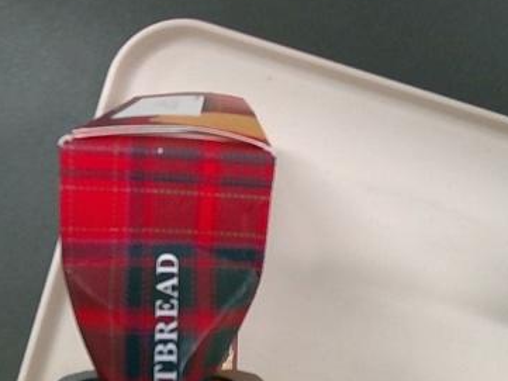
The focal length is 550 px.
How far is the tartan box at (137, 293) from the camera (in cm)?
10.2
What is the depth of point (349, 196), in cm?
25.8
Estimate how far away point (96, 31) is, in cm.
25.7
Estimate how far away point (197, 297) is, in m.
0.099
